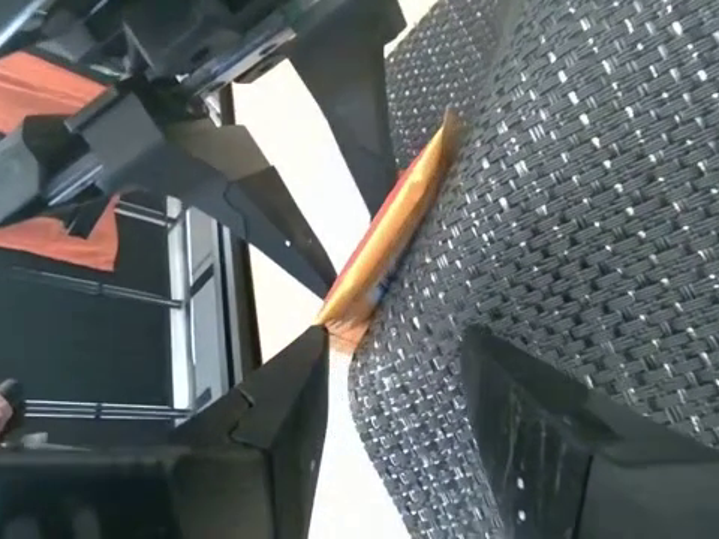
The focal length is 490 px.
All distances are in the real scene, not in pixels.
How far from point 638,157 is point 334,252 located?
112 millimetres

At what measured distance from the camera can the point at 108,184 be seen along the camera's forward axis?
14.9 cm

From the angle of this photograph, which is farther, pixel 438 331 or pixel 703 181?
pixel 438 331

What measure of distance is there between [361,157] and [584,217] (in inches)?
2.83

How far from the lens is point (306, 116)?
23.1cm

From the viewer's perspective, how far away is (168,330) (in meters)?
2.074

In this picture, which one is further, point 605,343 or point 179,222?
point 179,222

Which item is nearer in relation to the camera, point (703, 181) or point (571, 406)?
point (571, 406)

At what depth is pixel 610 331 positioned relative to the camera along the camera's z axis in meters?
0.101

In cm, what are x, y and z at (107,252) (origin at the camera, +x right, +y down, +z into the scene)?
(-109.2, -7.4, 209.8)

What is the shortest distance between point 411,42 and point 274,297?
0.388ft

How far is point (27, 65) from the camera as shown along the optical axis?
2.292 m

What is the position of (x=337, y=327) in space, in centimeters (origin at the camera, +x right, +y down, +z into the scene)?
(-0.6, 1.5, 12.8)

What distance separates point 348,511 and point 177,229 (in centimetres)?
244.1

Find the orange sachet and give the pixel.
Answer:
(390, 225)

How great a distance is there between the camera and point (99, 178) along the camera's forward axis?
0.491ft

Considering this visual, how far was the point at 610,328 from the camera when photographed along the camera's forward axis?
0.101 meters

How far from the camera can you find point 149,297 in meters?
2.109
